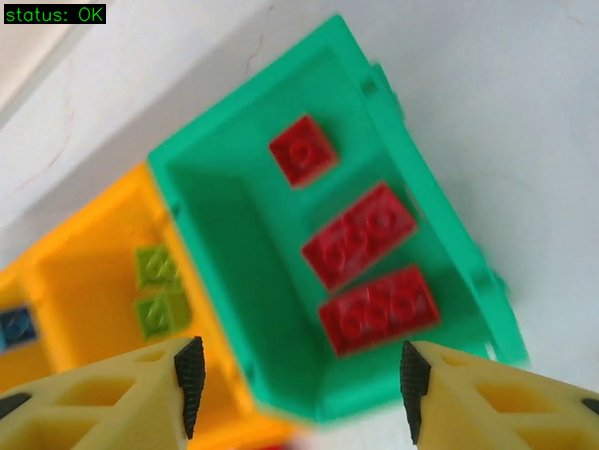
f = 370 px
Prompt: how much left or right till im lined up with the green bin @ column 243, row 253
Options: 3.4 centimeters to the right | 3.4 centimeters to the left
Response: 3.4 centimeters to the left

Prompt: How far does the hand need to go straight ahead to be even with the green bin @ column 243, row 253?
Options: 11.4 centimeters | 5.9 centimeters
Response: 11.4 centimeters

